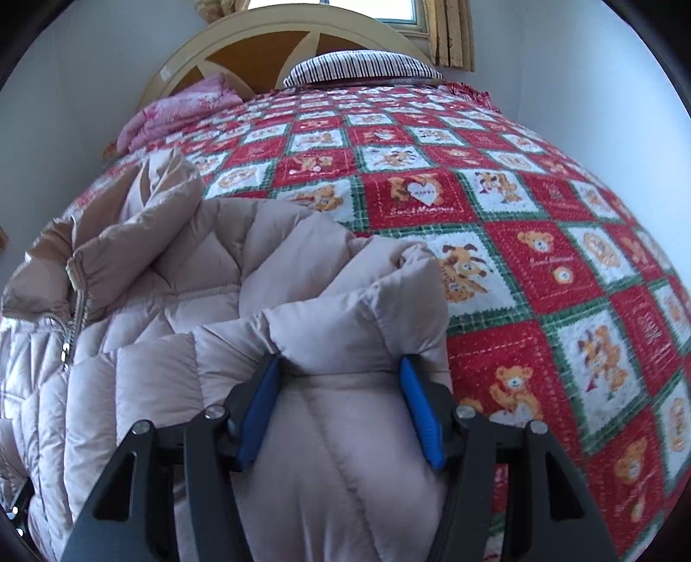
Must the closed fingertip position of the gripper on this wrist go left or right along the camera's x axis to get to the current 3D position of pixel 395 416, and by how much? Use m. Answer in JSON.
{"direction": "right", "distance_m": 0.021}

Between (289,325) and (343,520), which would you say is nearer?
(343,520)

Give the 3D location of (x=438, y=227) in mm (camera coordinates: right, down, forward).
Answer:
(78, -51, 187)

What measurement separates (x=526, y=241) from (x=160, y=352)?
25.3cm

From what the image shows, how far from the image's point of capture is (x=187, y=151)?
1.512ft

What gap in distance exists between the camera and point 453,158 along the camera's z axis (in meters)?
0.28

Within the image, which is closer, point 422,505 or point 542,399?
point 422,505

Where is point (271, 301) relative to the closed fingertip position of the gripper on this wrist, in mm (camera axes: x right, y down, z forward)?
(-36, -33, 10)

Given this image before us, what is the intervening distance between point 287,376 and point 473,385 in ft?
0.29

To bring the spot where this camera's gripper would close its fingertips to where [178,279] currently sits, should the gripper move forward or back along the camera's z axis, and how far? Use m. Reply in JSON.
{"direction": "forward", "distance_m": 0.023}

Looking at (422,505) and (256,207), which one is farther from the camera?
(256,207)

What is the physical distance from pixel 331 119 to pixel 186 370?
1.629 feet

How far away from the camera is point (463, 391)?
0.364 ft

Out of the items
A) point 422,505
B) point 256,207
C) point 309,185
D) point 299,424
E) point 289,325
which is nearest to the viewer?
point 422,505

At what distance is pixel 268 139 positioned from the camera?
0.38 metres

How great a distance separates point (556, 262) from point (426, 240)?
0.11m

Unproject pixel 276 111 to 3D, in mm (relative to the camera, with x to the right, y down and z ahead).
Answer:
(-164, -493, 579)

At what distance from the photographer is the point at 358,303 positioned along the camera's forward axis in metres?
0.10

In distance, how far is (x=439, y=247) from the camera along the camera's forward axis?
17.4cm

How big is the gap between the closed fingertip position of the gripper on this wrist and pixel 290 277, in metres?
0.06

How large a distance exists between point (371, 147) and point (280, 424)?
331 mm

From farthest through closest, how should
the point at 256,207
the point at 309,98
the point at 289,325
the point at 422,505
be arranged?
1. the point at 309,98
2. the point at 256,207
3. the point at 289,325
4. the point at 422,505

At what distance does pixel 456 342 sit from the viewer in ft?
0.42

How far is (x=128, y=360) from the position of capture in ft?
0.31

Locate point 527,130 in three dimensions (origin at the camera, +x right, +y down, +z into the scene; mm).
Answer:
(482, -414, 440)

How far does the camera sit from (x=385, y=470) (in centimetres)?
7.4
